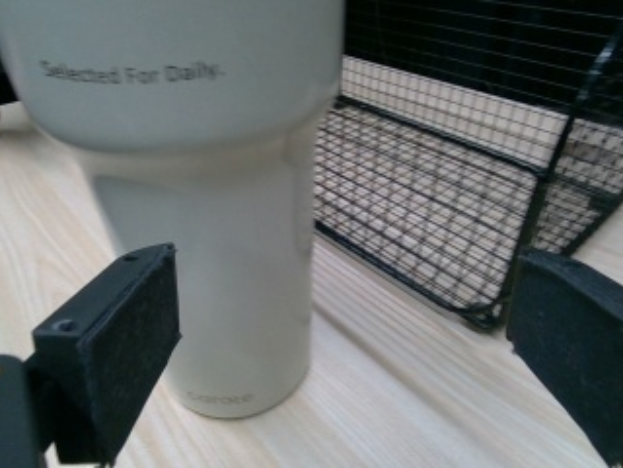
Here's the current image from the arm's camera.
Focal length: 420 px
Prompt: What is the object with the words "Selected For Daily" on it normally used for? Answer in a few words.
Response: Holding drinks

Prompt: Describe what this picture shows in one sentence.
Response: A pale tumbler with small lettering stands on a light wood-grain surface beside a black wire mesh basket, with dark gripper fingers at the sides of the view.

Prompt: Is the tumbler @ [220, 195] nearer the camera than the spot at [359, 252], or is it the reverse? Use a full sentence.
Response: Of the tumbler @ [220, 195] and the spot at [359, 252], the shallower in depth is the tumbler @ [220, 195].

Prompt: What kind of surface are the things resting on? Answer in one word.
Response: Table

